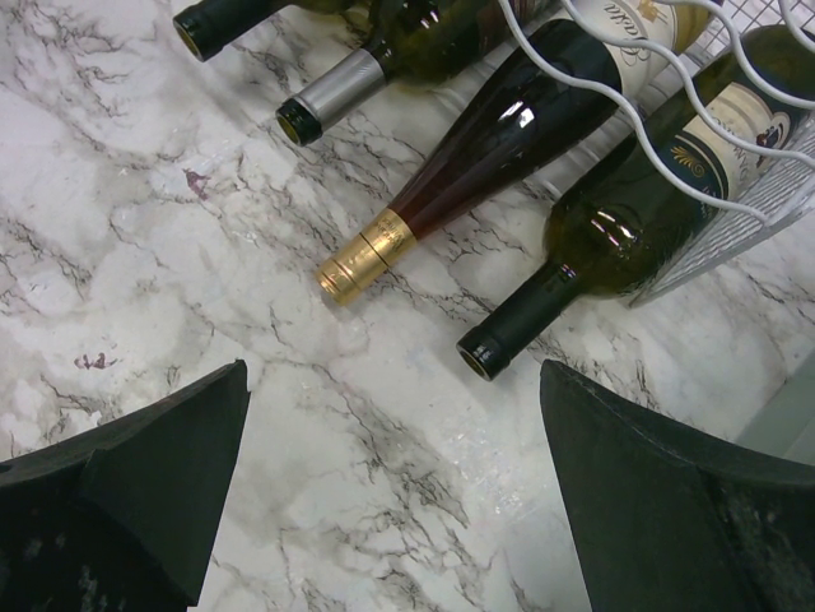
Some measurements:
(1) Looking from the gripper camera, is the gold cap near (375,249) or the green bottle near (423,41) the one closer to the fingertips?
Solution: the gold cap
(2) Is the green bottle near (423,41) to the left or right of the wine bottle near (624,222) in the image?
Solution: left
